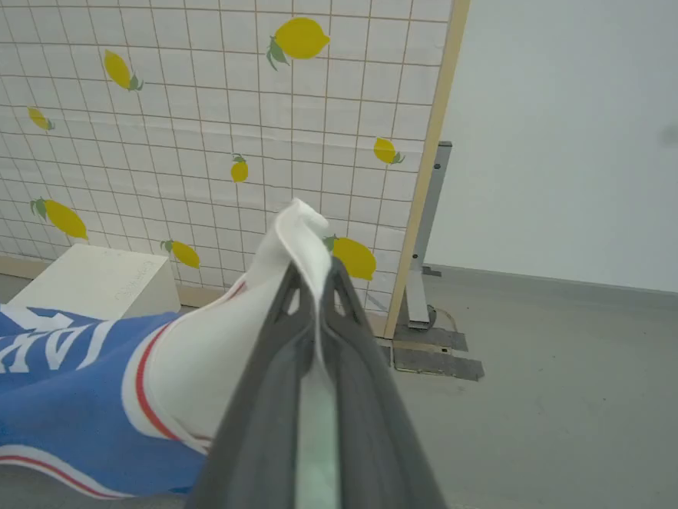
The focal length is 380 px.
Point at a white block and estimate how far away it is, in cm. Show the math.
Location: (104, 283)
Edge pixels: (41, 274), (177, 294)
Size in pixels = sqrt((177 - 41)^2 + (294 - 274)^2) = 137 px
Real size: about 24.8 cm
Depth = focal length * real size / size in pixels = 380 * 24.8 / 137 = 68.8 cm
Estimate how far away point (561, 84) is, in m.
0.592
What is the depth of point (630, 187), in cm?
66.0
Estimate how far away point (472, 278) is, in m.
0.827
